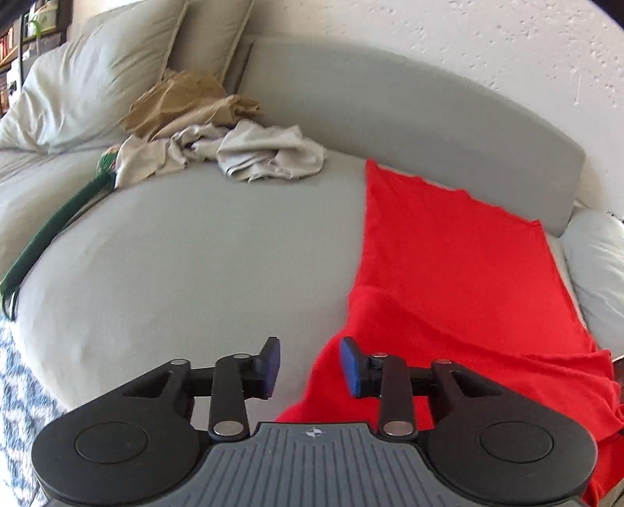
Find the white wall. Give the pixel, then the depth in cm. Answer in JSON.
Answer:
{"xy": [468, 46], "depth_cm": 46.9}

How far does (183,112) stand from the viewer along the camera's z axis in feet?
1.56

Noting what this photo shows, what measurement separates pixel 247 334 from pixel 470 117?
1.992ft

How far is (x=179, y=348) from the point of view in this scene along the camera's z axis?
0.19m

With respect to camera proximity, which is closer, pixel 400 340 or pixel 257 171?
pixel 400 340

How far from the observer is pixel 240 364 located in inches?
3.74

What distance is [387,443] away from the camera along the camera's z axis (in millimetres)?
54

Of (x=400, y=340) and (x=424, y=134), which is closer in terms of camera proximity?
(x=400, y=340)

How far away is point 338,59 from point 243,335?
24.52 inches

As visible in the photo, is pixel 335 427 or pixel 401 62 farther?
pixel 401 62

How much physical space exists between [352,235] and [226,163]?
0.775 feet

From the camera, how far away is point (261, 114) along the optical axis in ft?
1.84

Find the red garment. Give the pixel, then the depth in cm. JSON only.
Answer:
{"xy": [460, 273], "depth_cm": 33.9}

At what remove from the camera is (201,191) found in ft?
1.23

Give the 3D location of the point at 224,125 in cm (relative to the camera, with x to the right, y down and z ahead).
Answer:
(-16.2, -26.5, 45.1)

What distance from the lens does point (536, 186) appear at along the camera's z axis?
49.0 cm

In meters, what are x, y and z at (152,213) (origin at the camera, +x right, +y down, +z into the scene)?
(-0.207, -0.076, 0.321)

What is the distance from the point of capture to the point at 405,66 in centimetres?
49.3

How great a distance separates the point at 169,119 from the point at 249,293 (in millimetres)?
446
